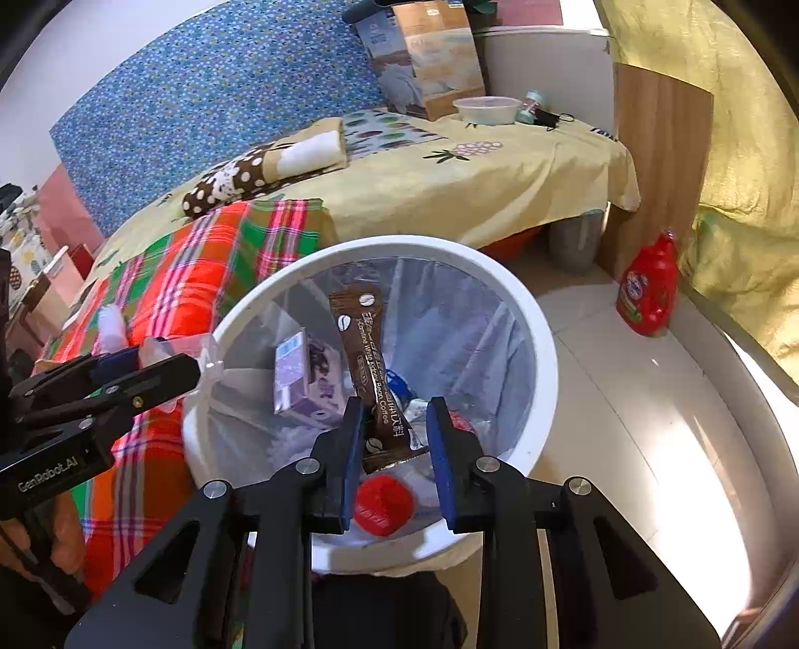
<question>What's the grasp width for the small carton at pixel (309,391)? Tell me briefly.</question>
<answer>I'd estimate 5.6 cm.</answer>
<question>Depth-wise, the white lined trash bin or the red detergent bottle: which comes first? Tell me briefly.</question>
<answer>It's the white lined trash bin.</answer>
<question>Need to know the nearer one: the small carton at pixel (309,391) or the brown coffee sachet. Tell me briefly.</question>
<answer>The brown coffee sachet is closer.</answer>
